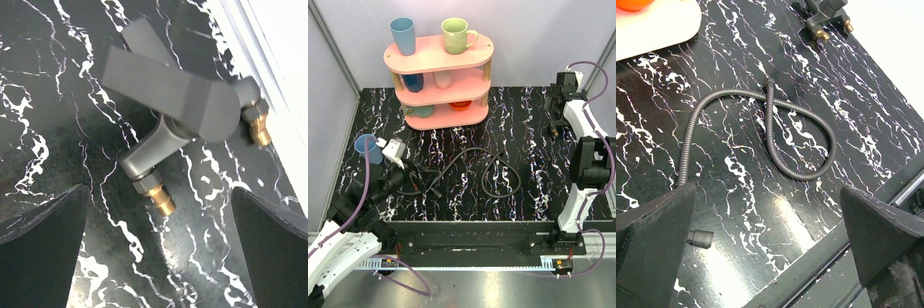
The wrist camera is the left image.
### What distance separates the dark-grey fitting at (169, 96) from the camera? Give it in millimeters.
around 169 mm

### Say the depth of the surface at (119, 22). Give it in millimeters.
around 288 mm

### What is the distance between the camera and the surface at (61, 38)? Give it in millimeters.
around 282 mm

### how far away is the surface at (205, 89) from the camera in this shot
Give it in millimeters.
around 190 mm

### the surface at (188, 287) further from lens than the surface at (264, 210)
yes

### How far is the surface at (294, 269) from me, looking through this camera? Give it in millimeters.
around 77 mm

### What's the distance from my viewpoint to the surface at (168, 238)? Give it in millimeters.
around 293 mm

